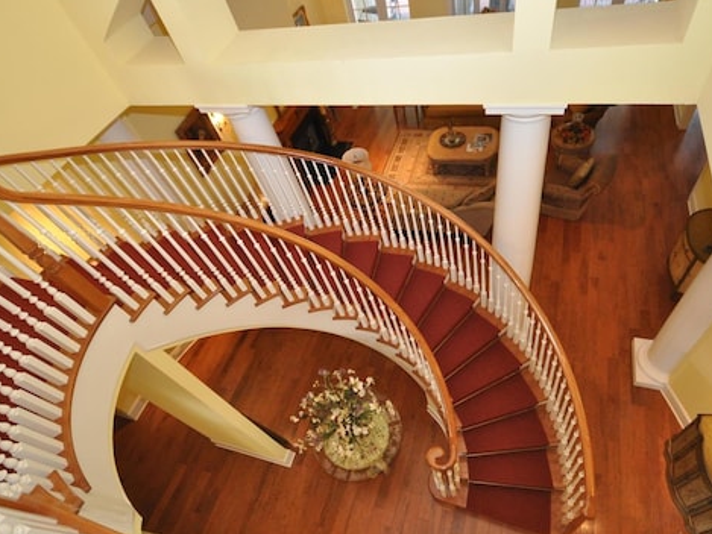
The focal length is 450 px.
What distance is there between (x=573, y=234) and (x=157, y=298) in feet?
17.6

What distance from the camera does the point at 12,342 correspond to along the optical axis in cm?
295

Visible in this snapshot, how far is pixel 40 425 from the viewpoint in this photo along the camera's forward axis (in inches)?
94.7

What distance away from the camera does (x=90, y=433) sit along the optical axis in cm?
279

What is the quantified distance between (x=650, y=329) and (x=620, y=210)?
2.09 metres

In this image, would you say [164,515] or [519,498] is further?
[164,515]

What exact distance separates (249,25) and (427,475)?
6639mm

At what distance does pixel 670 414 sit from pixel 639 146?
4.77 meters

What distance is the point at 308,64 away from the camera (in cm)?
355

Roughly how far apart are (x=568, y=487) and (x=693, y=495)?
119 centimetres

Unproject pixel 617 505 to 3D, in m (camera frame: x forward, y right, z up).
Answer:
(3.98, 2.40, -2.20)

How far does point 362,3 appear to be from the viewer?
9.74 metres

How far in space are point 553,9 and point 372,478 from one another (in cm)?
434

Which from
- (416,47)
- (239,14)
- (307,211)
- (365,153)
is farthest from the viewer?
(365,153)

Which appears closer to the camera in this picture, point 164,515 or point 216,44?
point 216,44

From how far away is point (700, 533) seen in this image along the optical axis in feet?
11.6

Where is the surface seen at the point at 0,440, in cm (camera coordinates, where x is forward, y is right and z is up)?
(219, -171, -84)

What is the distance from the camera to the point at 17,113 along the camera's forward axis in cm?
377

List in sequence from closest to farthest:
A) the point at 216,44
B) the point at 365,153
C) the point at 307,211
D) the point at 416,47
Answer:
the point at 416,47 → the point at 216,44 → the point at 307,211 → the point at 365,153

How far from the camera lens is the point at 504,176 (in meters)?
3.80

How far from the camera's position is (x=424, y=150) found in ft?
28.5

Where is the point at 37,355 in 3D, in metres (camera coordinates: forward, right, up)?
(2.64, -1.84, -0.52)

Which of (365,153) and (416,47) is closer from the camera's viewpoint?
(416,47)
